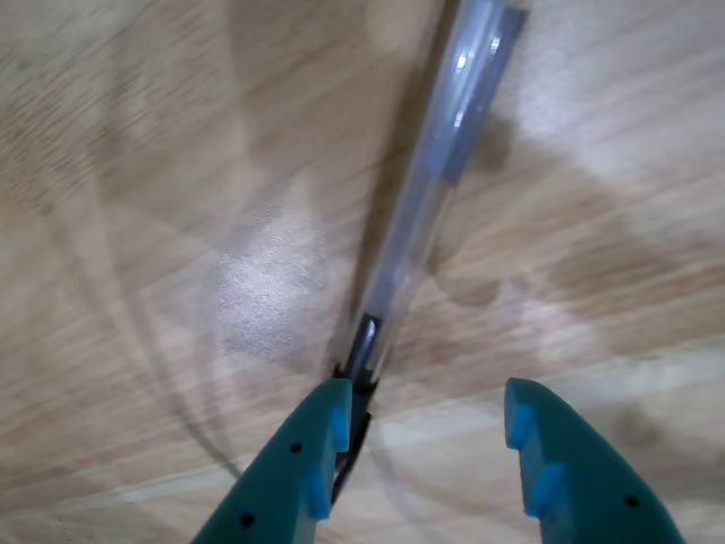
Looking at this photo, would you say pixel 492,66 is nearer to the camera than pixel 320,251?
Yep
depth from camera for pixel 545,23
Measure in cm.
11.4 cm
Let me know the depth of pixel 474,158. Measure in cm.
13.7 cm
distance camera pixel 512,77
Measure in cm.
12.3 cm
